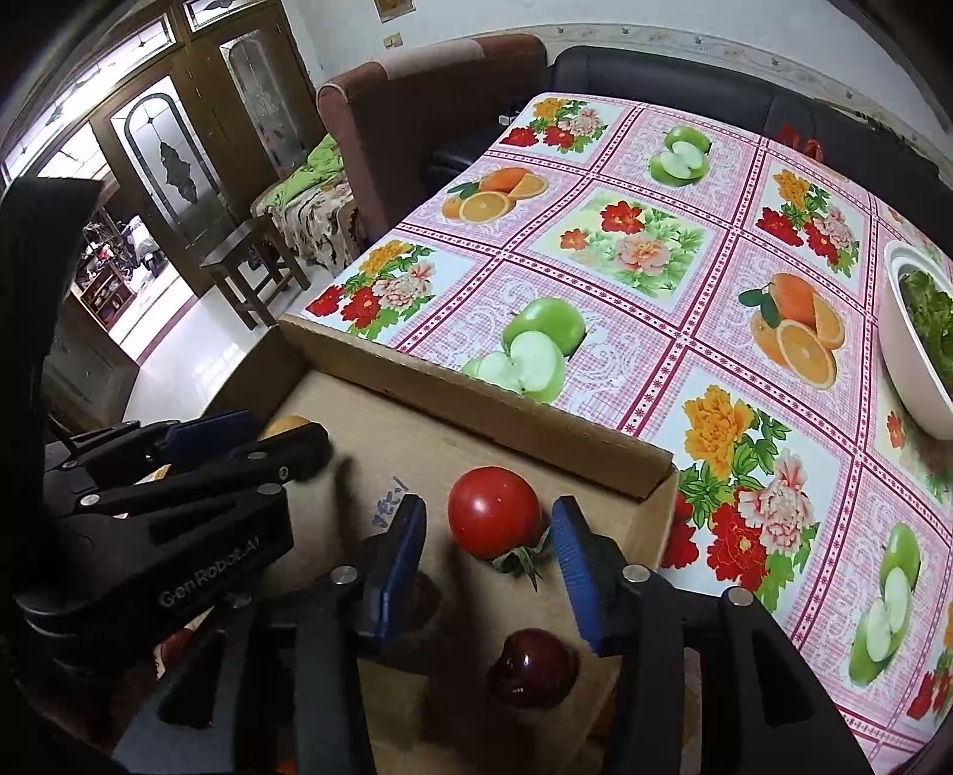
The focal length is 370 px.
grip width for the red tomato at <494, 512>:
0.03 m
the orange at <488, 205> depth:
0.25 m
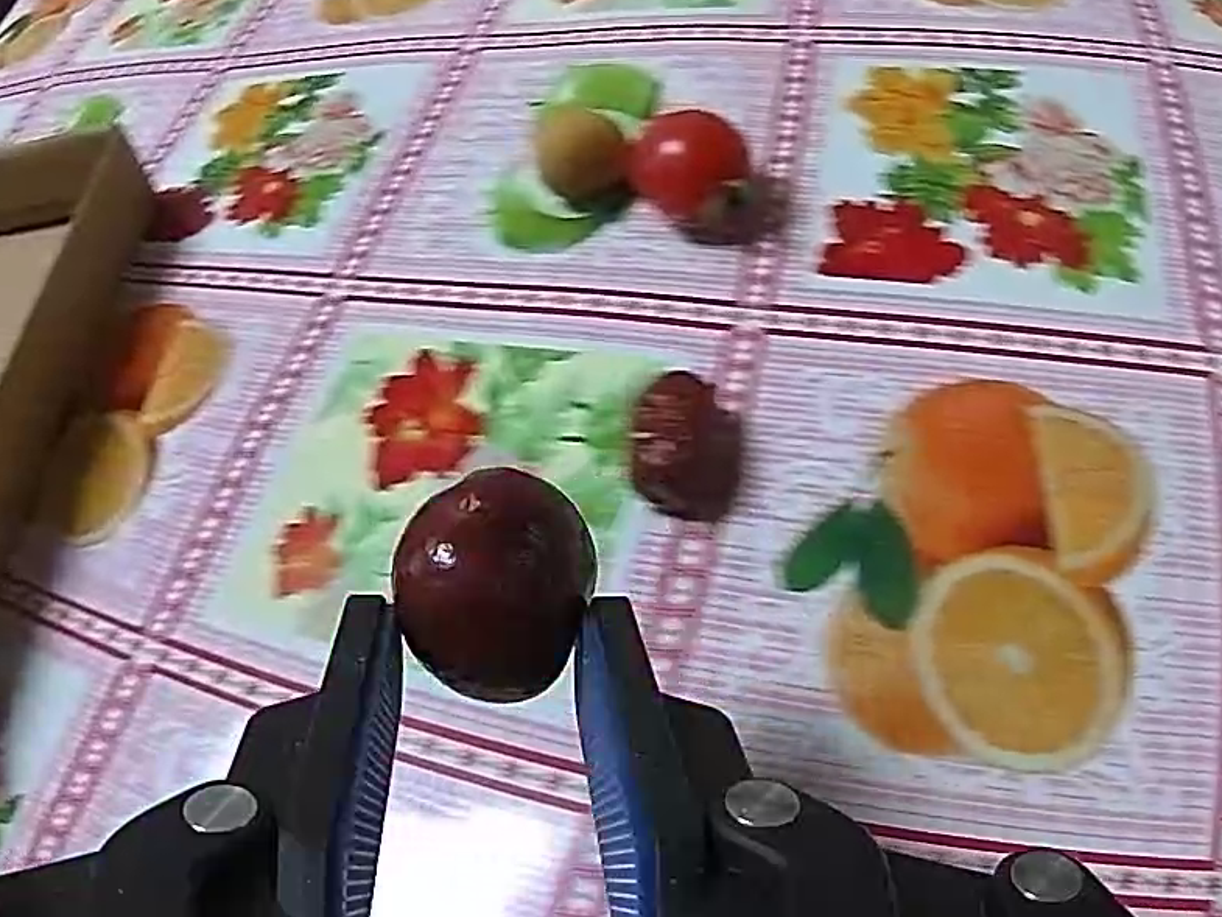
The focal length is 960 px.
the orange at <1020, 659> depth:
0.16 m
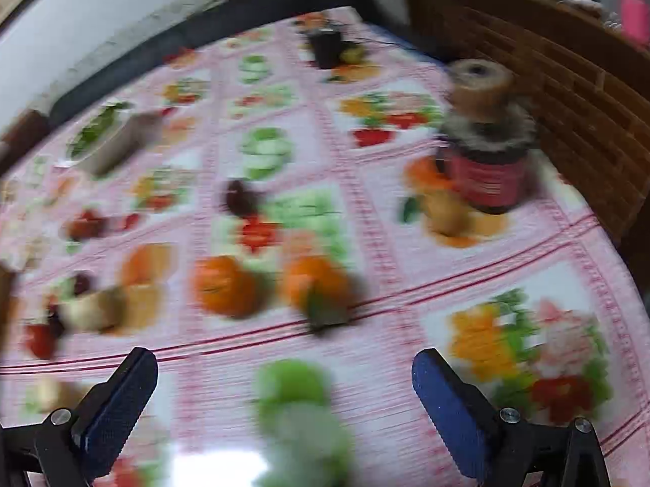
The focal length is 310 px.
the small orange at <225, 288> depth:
0.17 m
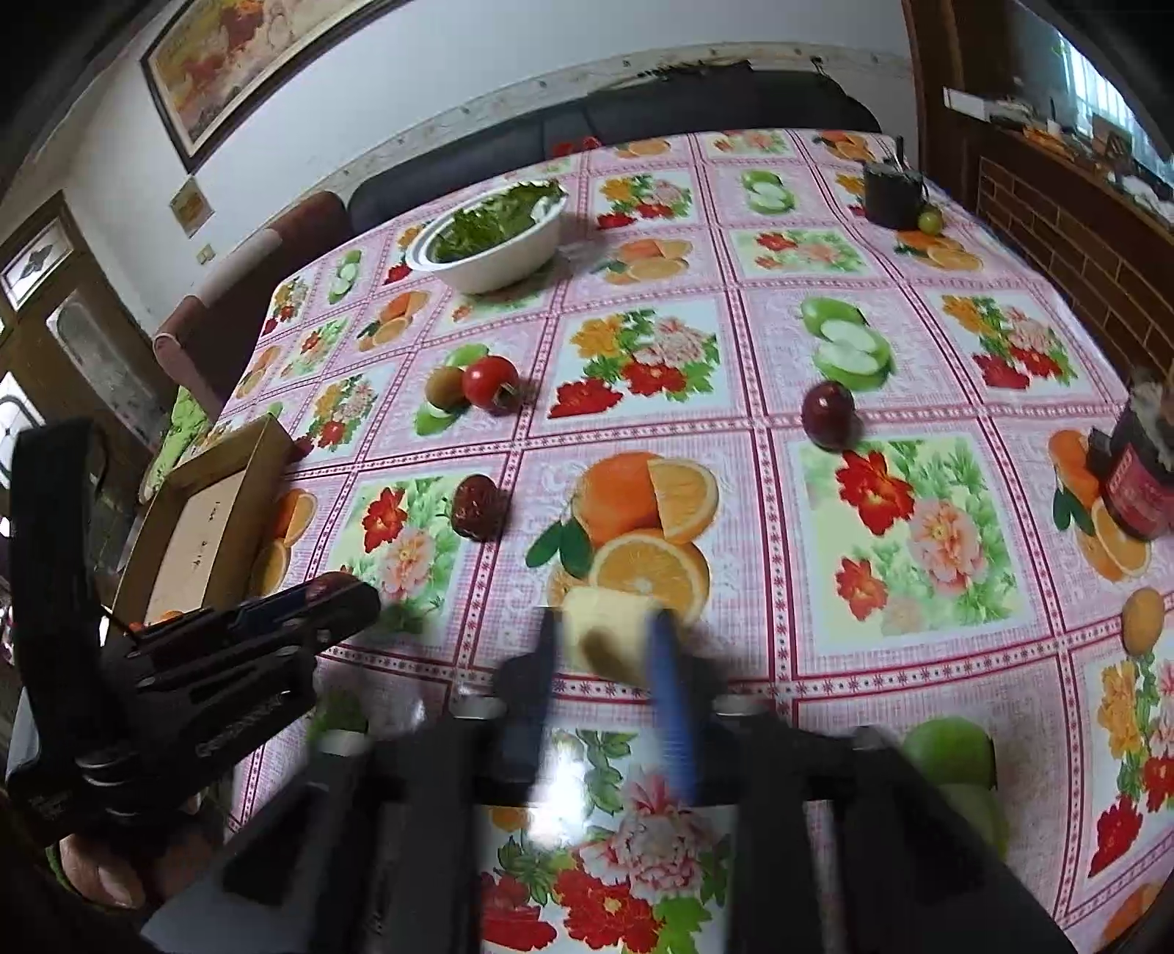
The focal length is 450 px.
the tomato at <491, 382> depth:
0.24 m
